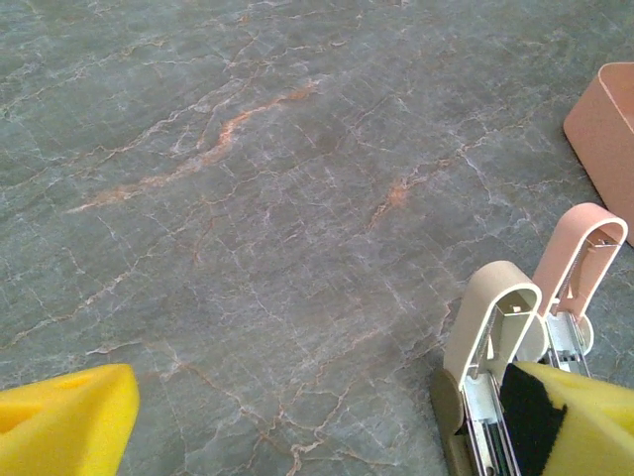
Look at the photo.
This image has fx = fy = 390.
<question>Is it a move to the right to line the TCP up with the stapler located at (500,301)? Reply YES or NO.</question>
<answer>YES.</answer>
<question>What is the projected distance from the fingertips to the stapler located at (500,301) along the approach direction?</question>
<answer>Around 5.6 cm to go.</answer>
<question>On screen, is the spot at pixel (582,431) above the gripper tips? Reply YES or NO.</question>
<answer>NO.</answer>
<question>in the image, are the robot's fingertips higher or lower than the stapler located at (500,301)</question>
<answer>In the image, the robot's fingertips appear lower than the stapler located at (500,301).</answer>
